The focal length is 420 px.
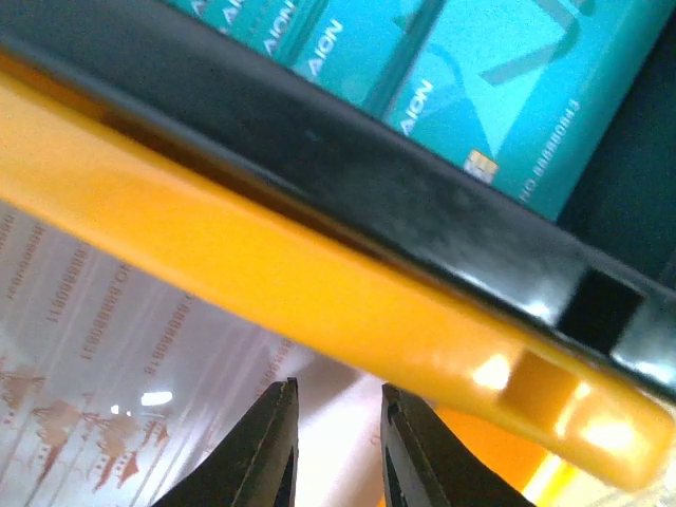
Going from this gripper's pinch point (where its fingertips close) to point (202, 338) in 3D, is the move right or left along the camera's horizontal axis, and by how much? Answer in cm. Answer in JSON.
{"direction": "left", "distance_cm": 3.4}

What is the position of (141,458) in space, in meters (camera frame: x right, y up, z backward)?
(-0.050, -0.051, -0.105)

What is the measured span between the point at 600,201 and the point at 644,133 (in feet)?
0.058

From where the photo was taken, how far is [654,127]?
9.3 cm

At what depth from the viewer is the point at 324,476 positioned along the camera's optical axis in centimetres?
11.3

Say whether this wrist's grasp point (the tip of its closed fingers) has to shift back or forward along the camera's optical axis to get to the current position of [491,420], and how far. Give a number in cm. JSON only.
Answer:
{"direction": "back", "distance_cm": 5.3}

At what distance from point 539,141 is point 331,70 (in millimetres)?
53

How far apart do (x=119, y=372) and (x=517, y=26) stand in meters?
0.124

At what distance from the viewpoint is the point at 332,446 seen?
4.38 inches

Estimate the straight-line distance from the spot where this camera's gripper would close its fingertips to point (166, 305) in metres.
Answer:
0.048

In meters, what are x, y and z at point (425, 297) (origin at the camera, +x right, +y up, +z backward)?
(0.008, -0.004, -0.039)

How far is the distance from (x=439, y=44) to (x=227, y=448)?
0.296 feet

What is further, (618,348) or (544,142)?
(544,142)

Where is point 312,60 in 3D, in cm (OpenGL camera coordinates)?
(-0.5, 4.4, -9.2)

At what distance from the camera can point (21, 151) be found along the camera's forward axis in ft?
0.116

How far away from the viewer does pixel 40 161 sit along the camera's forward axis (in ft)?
0.117

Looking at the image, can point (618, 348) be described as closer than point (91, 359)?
Yes

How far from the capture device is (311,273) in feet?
0.125

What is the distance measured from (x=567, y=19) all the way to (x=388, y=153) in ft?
0.297

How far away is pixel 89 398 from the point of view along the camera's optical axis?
0.334ft

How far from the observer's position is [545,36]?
9.5 cm

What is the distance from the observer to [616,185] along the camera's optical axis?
0.313ft

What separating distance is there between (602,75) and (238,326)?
109 mm

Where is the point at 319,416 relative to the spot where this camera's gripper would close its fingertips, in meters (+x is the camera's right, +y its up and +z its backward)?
(-0.005, -0.008, -0.014)
